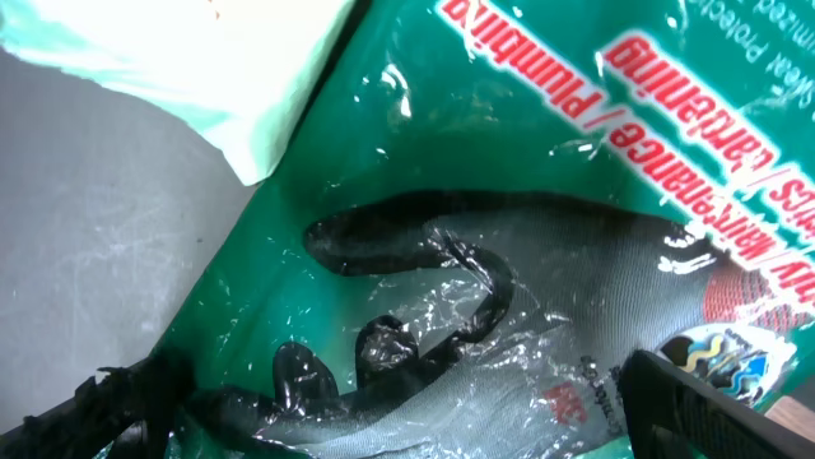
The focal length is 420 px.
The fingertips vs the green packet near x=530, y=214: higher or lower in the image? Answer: Lower
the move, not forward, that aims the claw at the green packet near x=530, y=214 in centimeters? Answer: Right 2.6 cm, up 3.7 cm
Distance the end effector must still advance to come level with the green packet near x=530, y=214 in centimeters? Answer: 0.9 cm
